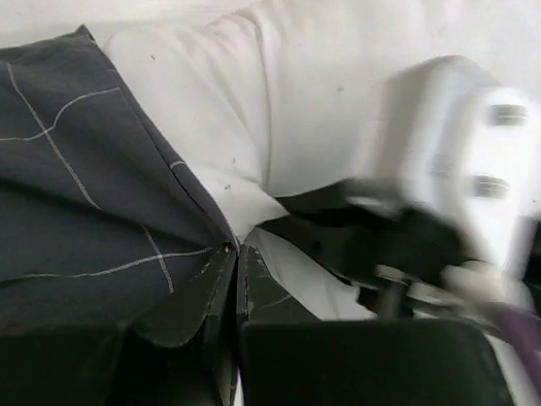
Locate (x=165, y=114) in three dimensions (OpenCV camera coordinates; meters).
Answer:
(-0.074, -0.062, 0.279)

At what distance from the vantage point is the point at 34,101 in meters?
0.260

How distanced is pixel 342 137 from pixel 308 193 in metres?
0.097

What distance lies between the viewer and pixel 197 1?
387mm

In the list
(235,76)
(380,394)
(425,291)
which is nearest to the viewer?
(380,394)

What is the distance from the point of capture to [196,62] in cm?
29.6

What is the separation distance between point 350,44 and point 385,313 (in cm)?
23.0

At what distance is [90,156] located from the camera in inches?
9.97

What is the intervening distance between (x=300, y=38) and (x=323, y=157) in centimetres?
9.4

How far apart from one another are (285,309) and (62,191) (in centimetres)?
20.9

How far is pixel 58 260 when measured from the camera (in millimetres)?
241

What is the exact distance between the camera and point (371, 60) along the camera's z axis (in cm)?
31.8

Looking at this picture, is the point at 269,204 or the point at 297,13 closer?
the point at 269,204

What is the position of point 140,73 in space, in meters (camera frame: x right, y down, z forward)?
(-0.093, -0.093, 0.285)

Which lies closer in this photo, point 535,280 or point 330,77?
point 535,280

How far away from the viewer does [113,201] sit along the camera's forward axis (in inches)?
9.75

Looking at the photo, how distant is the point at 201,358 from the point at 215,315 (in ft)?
0.060

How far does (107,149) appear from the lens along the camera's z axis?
0.254 meters

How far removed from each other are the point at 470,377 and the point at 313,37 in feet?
1.040

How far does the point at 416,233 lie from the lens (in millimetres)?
162

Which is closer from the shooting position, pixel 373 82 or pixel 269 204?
pixel 269 204

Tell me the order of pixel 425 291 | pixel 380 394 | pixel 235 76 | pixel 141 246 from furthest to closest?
pixel 235 76 → pixel 141 246 → pixel 425 291 → pixel 380 394

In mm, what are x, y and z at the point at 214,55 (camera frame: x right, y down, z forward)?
(-42, -111, 301)
